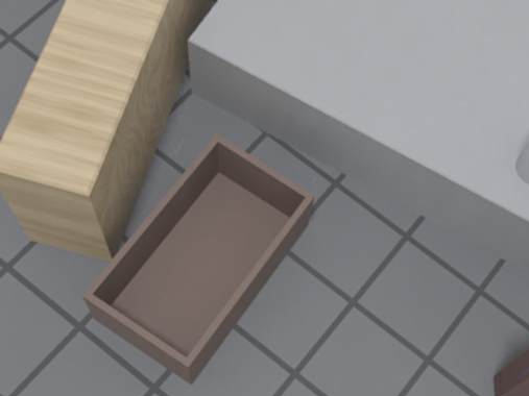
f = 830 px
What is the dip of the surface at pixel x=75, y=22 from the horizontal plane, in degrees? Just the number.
0

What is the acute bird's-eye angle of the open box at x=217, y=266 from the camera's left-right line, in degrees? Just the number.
56

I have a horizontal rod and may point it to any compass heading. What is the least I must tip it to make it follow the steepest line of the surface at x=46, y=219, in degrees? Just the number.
90

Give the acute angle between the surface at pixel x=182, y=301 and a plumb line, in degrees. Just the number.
90

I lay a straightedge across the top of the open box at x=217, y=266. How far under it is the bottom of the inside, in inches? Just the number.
0.8

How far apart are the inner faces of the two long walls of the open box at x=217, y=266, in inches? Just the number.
1.3

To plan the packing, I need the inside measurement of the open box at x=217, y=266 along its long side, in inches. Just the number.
2.4

